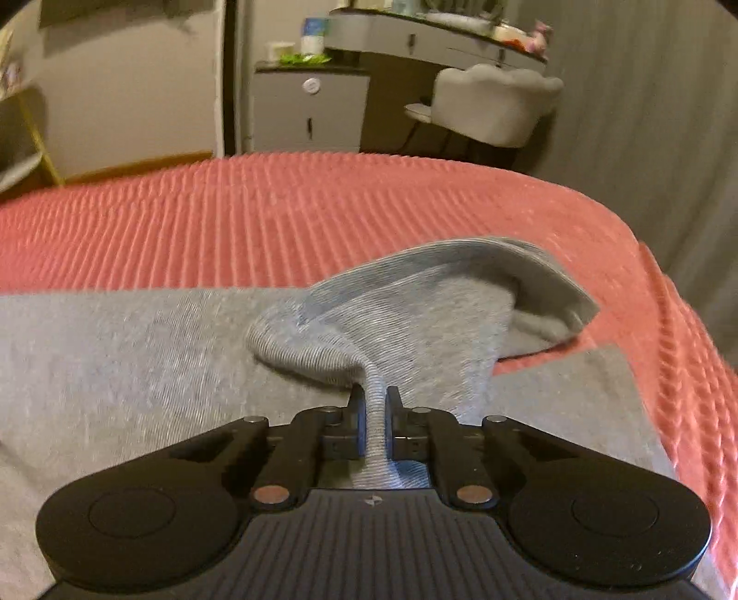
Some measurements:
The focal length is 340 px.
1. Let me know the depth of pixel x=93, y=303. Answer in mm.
156
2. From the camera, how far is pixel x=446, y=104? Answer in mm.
937
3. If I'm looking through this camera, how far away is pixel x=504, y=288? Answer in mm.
184
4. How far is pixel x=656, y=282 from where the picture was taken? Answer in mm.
287
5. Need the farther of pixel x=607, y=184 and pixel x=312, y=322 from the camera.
pixel x=607, y=184
